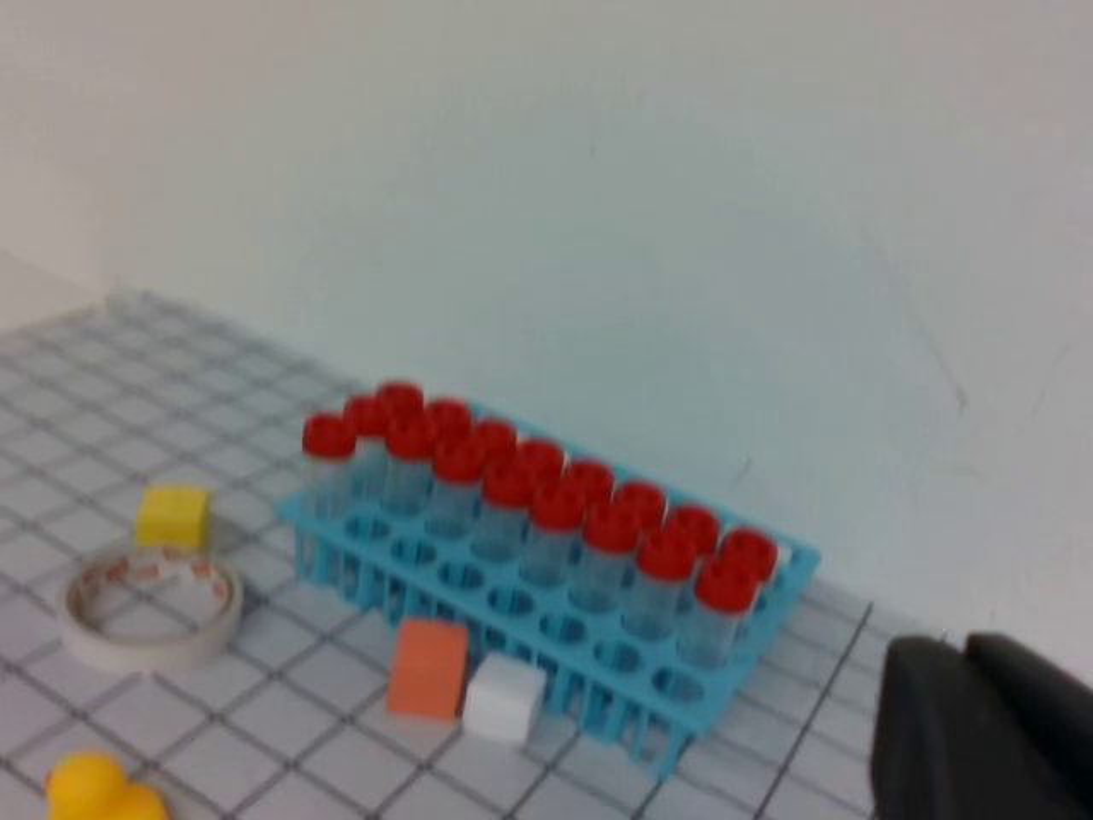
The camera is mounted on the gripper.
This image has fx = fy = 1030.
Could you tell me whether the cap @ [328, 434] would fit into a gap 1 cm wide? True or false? false
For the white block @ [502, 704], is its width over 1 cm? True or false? true
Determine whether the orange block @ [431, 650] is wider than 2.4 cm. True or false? true
